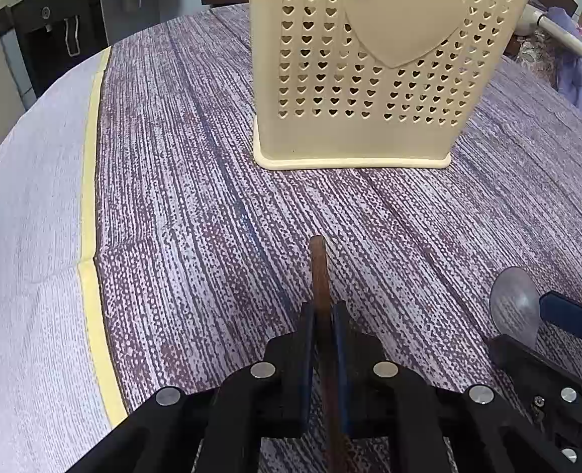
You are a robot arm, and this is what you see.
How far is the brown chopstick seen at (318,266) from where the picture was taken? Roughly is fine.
approx. 138 millimeters

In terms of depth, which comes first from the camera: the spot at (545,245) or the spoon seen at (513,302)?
the spoon seen at (513,302)

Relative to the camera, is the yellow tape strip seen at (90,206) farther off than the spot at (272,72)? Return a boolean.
true

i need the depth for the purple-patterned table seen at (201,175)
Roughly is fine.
approx. 176 millimeters

